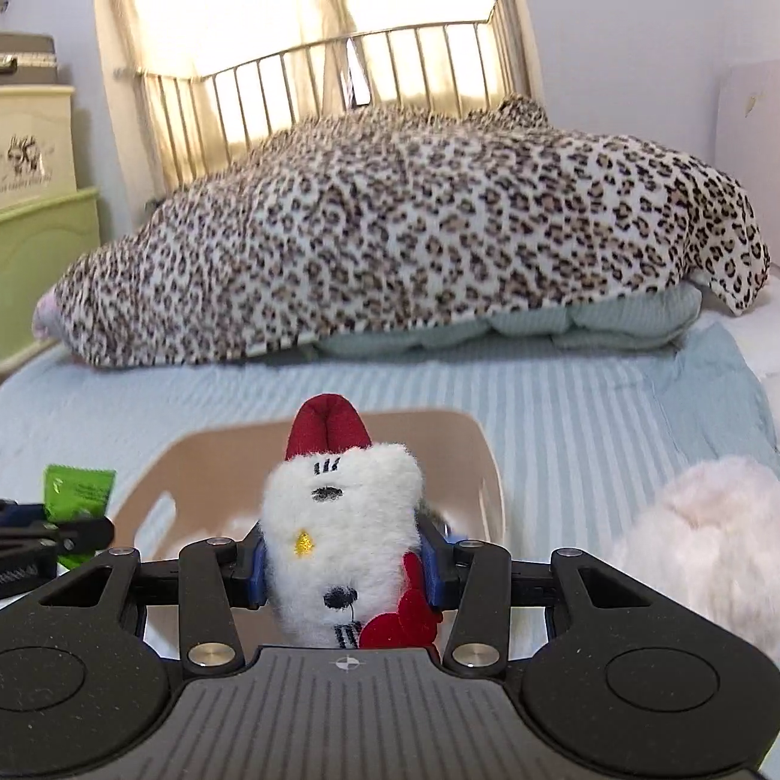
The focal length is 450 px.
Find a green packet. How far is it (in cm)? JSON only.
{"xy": [71, 491], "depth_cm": 21.4}
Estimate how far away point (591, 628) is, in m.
0.059
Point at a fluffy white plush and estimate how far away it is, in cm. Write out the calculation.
Position in the image: (360, 531)
Edges: (268, 557), (418, 536)
Span in pixels = √((418 − 268)² + (557 − 536)²) = 151 px
Physical span ≈ 3.7 cm
Depth = focal length × physical span ÷ span in pixels = 450 × 3.7 ÷ 151 = 11.0 cm
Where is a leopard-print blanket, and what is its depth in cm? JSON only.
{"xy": [387, 218], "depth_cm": 63.2}
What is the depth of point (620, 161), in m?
0.494
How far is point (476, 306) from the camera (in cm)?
65.3
